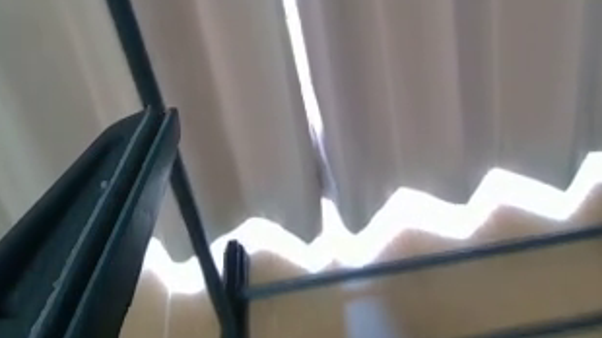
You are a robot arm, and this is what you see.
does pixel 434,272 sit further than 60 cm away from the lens yes
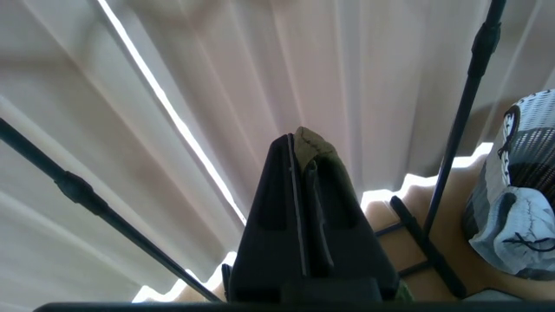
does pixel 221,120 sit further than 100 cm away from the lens no
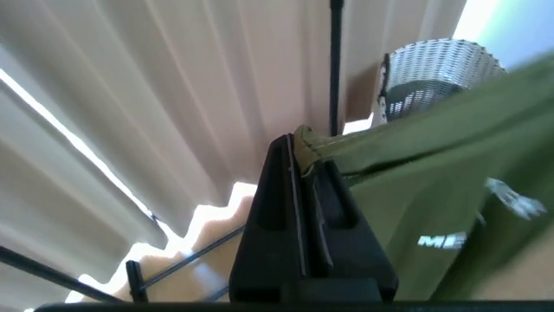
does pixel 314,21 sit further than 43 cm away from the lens yes
